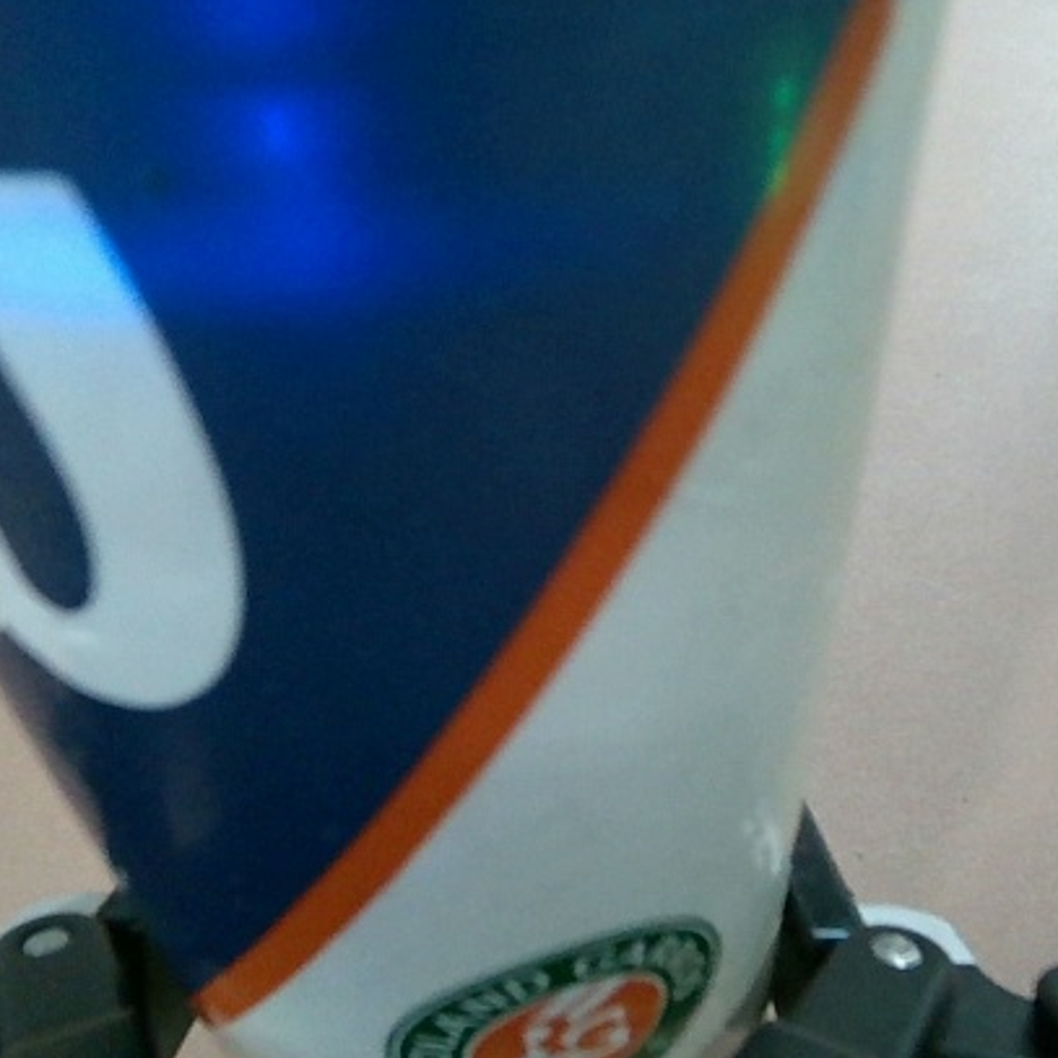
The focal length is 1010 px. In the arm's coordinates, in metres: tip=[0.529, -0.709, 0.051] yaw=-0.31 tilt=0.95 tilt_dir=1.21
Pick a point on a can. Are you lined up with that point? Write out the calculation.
Can: at (375, 373)
Spot straight below the gripper: (497, 999)
Offset right in the picture ≈ -0.010 m
Offset up in the picture ≈ -0.027 m (measured in the arm's xy plane; from this camera angle, the point appears above the landing spot)
Picture right, in the arm's axes = (cos(yaw), sin(yaw)) = (cos(-0.31), sin(-0.31)) = (0.952, -0.305)
Picture up, in the arm's axes = (-sin(yaw), cos(yaw)) = (0.305, 0.952)
Move = offset right × picture right + offset up × picture up = -0.010 × (0.952, -0.305) + (-0.027) × (0.305, 0.952) = (-0.018, -0.023) m
New position = tip + move = (0.529, -0.709) + (-0.018, -0.023) = (0.511, -0.732) m
Distance to move = √((-0.018)² + (-0.023)²) = 0.029 m
Lined up (within 0.02 m)? 0.029 ≥ 0.02, so no
